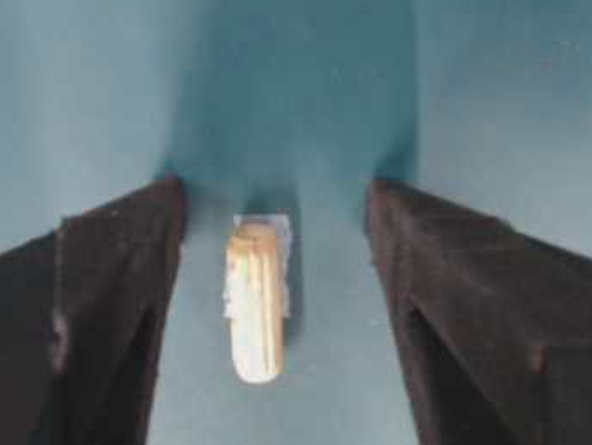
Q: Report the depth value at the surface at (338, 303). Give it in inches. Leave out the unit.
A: 6.0
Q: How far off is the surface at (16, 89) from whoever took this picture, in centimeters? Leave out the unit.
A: 13.8
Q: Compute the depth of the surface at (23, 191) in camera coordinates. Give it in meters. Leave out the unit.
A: 0.143
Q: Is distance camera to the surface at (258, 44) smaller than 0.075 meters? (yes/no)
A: no
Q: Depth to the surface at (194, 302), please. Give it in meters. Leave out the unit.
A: 0.151
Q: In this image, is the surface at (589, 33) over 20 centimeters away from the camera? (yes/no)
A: no
